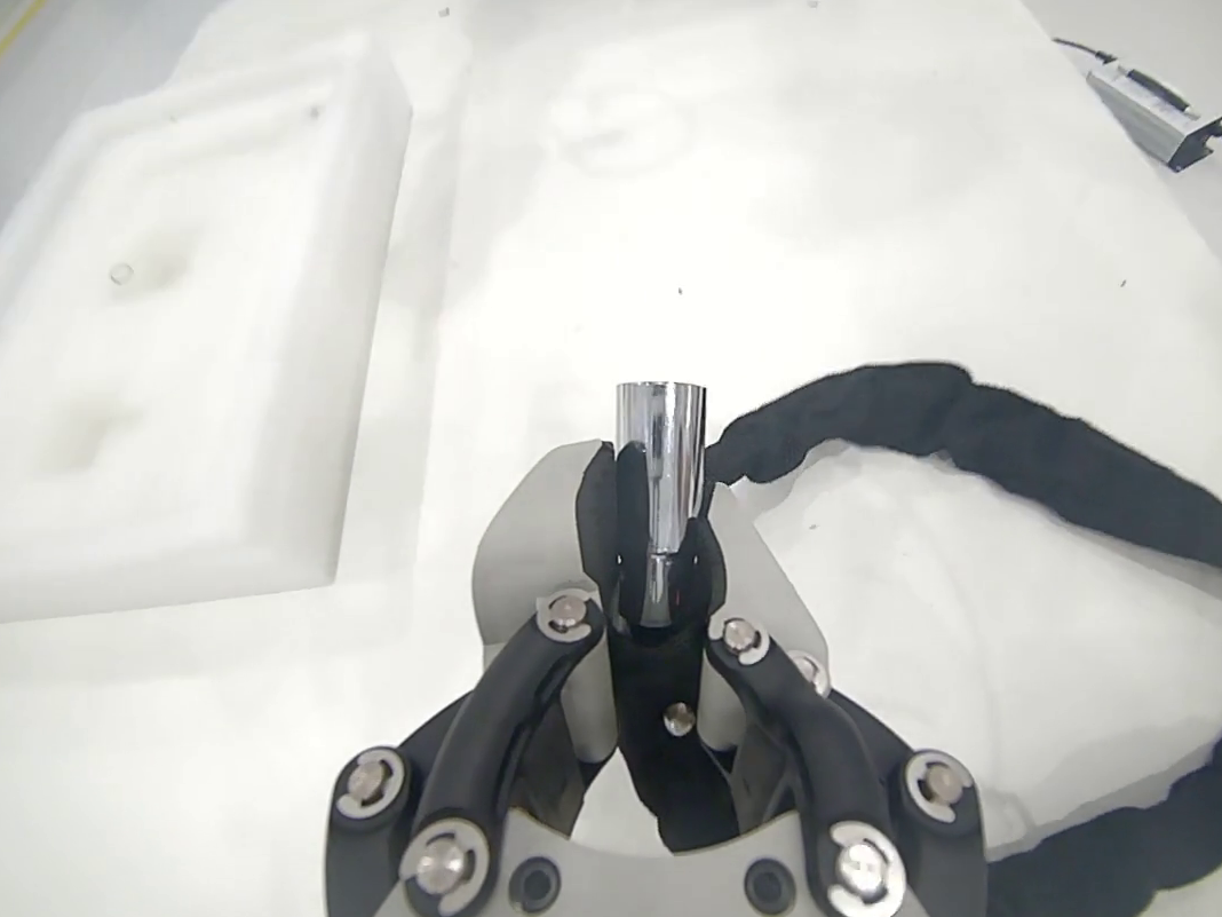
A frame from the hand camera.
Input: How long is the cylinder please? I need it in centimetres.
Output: around 5.0 cm
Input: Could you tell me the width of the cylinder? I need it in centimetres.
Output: around 1.7 cm
